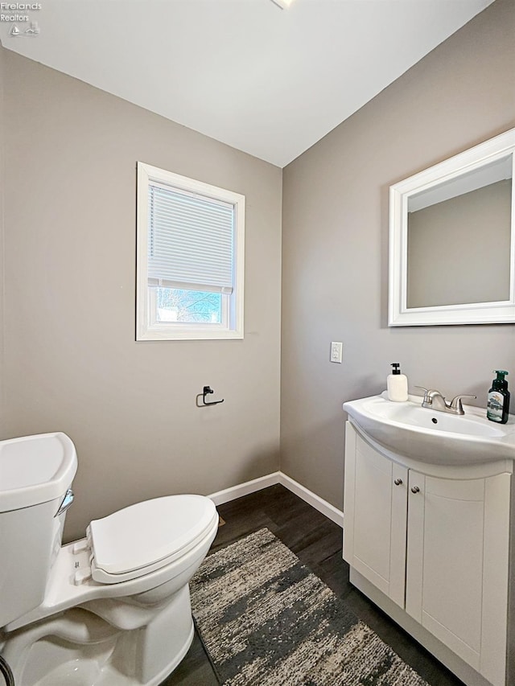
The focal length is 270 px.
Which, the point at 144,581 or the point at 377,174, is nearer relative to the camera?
the point at 144,581

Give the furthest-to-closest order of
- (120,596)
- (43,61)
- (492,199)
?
(43,61)
(492,199)
(120,596)

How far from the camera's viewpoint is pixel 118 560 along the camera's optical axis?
0.87 metres

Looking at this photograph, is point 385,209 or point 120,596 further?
point 385,209

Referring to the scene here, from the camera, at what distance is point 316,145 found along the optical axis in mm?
1824

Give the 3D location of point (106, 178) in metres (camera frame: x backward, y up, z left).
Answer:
(-1.46, 0.88, 0.81)

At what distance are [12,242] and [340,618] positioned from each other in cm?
218

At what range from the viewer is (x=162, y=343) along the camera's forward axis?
1653 millimetres

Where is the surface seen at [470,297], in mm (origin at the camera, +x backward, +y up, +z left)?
(-1132, 191, -886)

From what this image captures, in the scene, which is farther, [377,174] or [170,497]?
[377,174]

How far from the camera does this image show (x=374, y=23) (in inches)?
44.7

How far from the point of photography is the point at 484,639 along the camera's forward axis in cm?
83

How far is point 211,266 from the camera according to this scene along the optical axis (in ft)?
6.02

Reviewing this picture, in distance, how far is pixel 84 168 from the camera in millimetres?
1398

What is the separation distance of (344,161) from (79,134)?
145 cm

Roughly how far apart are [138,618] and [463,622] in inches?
41.3

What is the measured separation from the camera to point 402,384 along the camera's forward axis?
1257 mm

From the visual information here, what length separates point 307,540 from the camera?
5.17ft

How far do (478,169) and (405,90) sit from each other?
2.01ft

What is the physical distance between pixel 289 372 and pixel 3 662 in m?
1.76

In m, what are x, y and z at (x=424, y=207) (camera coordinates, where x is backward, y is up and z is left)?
(-1.29, 0.64, -0.79)

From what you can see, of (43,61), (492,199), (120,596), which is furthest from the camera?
(43,61)

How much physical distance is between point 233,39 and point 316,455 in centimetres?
226
